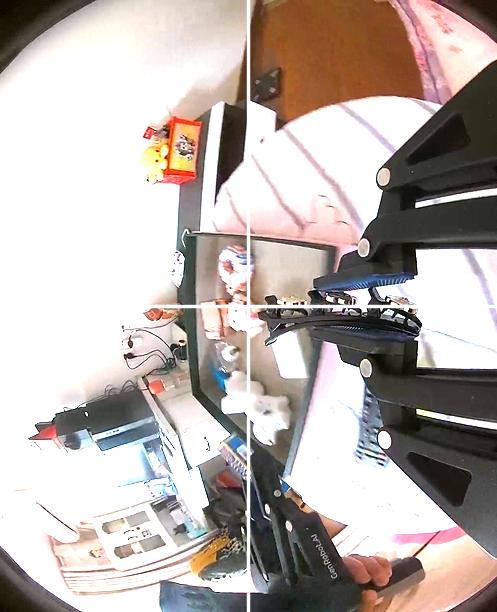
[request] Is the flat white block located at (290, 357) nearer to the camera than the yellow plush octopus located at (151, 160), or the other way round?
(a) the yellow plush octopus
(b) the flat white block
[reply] b
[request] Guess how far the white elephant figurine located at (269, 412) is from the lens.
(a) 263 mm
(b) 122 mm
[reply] a
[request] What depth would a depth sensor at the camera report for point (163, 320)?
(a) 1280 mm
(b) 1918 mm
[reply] a
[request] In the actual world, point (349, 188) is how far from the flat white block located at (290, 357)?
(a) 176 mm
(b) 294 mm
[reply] a
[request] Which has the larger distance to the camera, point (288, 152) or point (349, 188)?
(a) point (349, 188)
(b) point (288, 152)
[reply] b
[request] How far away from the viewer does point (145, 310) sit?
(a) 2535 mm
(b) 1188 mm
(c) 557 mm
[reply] b
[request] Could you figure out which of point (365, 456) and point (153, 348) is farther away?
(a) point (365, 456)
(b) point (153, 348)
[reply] b
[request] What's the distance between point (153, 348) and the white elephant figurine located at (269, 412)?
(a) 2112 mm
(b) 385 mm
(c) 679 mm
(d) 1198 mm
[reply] d
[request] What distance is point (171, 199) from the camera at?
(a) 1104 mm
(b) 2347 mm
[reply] a
